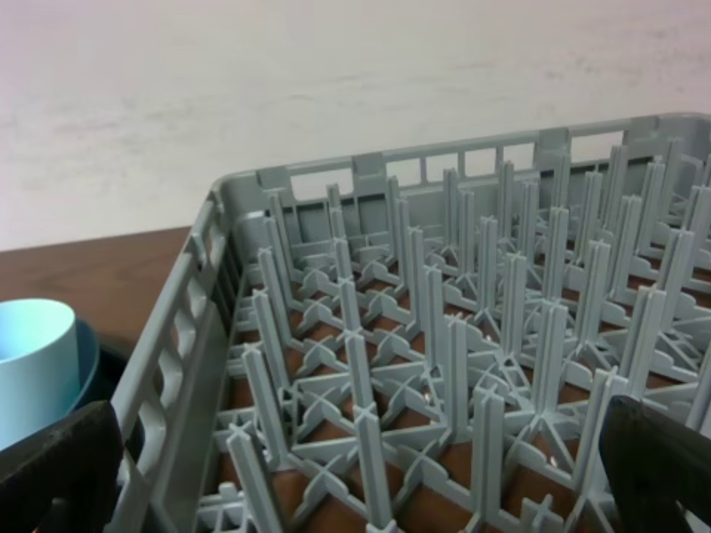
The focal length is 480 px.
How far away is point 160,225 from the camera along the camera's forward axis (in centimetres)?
61.7

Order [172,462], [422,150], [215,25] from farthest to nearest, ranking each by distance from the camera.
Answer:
[215,25] → [422,150] → [172,462]

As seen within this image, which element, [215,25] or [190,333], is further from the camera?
[215,25]

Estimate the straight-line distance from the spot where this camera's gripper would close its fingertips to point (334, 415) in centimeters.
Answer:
21.6

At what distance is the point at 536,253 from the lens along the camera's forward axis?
449 mm

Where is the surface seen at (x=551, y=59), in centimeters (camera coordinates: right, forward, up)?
(22.6, 54.8, 23.8)

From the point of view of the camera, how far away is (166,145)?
56.7 centimetres

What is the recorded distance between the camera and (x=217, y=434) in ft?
0.98

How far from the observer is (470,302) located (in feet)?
1.32

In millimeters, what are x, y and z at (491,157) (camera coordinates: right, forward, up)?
(148, 522, 119)

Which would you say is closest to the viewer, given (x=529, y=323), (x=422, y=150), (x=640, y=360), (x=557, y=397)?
(x=640, y=360)

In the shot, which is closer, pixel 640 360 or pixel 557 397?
pixel 640 360

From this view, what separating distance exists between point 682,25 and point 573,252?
0.33m

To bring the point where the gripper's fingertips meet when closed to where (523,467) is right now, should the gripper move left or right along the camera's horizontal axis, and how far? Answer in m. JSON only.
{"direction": "right", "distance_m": 0.093}

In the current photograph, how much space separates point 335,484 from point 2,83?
1.837ft

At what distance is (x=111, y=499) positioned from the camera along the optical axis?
0.10 m

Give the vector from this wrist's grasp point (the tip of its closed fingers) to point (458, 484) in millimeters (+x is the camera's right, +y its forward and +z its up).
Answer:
(57, 169, -86)

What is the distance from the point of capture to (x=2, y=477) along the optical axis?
0.219ft

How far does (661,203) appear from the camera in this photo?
0.47 m

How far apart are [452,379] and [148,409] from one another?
160 mm

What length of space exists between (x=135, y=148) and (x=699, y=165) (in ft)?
2.00

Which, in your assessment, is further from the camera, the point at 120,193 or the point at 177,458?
the point at 120,193

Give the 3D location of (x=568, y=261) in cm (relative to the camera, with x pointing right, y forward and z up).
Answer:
(19.1, 43.0, 0.5)

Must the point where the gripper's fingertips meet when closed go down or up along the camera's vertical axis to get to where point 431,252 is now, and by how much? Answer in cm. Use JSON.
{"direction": "up", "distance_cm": 4.8}

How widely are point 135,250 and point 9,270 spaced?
151 millimetres

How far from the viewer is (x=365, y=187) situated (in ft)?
1.54

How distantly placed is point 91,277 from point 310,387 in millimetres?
341
